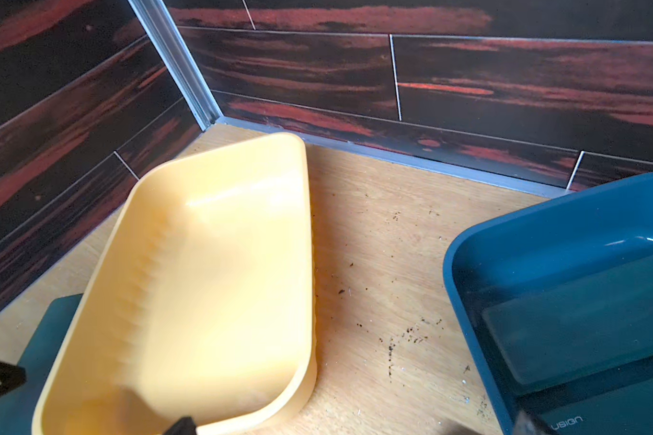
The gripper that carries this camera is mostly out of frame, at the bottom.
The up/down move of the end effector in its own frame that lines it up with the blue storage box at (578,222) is 2.4 cm down.
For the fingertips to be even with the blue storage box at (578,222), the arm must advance 21.4 cm.
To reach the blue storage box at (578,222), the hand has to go right.
